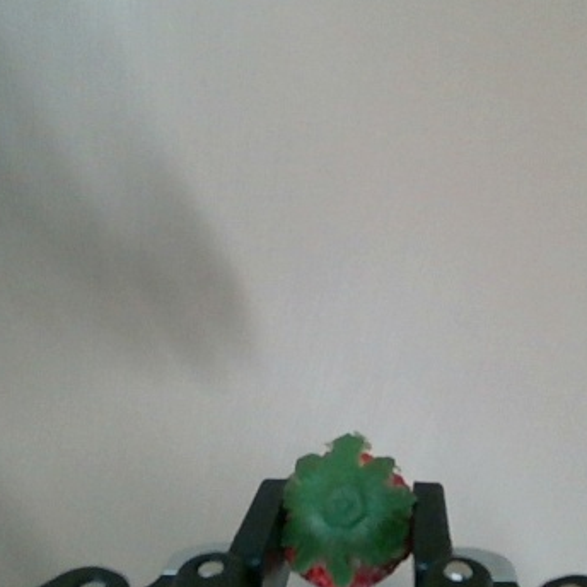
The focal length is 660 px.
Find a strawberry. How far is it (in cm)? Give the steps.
Position in the image: (345, 519)
Edge pixels: (309, 455), (380, 579)
Size in the image = sqrt((380 - 309)^2 + (579 - 455)^2) = 143 px
True size: about 3.0 cm
Distance from the camera = focal length * true size / size in the image = 660 * 3.0 / 143 = 13.8 cm
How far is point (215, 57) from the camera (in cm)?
23.8
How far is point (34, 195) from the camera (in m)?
0.224
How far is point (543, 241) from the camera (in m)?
0.289
